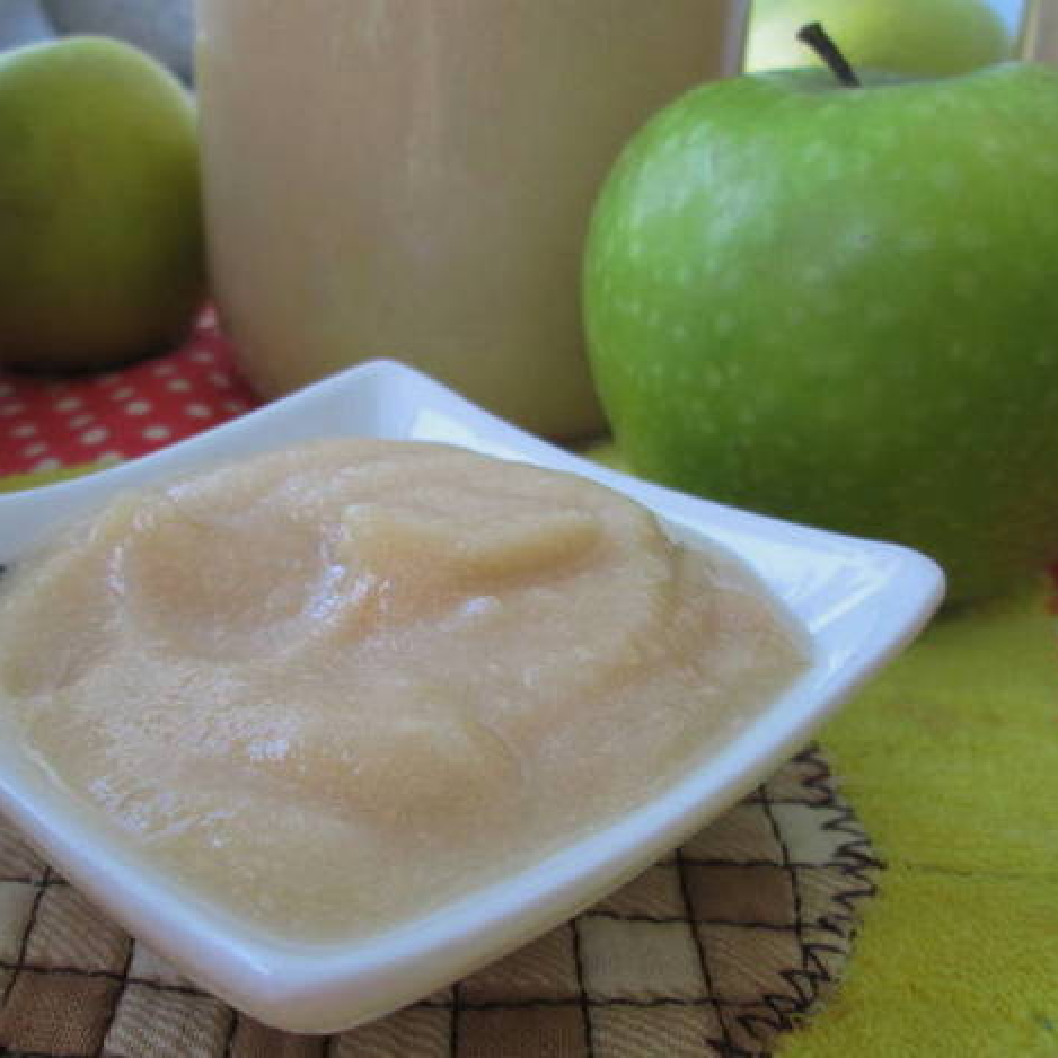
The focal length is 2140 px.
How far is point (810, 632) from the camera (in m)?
0.280
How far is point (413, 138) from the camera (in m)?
0.370
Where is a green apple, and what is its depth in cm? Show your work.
Location: (62, 204)
Edges: (32, 46), (95, 368)
Apparent span = √((95 - 32)² + (368 - 46)²) = 328 px
Real span ≈ 6.6 cm
Distance from the camera = focal length · real span / apparent span = 2140 · 6.6 / 328 = 43.1 cm
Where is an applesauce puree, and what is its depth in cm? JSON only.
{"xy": [366, 671], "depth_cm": 26.3}
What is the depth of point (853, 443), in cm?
32.3
